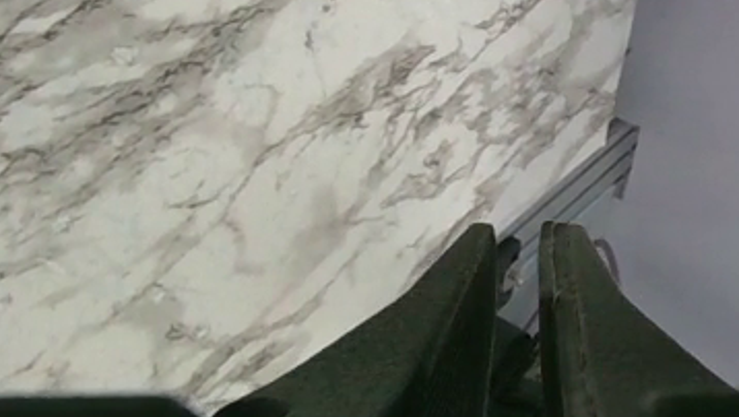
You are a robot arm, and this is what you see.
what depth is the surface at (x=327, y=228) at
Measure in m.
approximately 0.513 m

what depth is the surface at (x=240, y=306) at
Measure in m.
approximately 0.484 m

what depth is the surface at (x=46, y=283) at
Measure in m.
approximately 0.376 m

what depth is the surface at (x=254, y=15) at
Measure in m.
approximately 0.391 m

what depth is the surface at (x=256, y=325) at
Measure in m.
approximately 0.503 m

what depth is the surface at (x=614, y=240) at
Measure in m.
approximately 0.933 m

